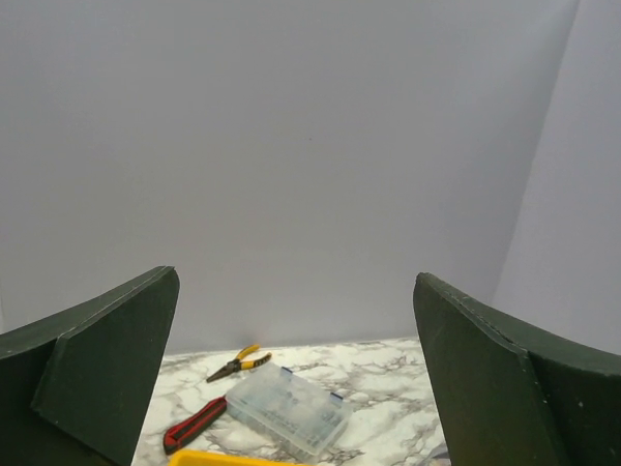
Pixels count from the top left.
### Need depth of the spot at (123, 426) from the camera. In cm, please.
Close to 10.9 centimetres.

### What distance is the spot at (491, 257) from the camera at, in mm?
Roughly 1129 millimetres.

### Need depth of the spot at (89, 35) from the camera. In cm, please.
The camera is 66.2 centimetres from the spot at (89, 35).

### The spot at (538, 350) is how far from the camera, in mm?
77 millimetres or so.

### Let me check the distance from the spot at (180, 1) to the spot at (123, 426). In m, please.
Estimated: 0.753 metres.

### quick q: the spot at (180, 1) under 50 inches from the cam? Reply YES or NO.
YES.

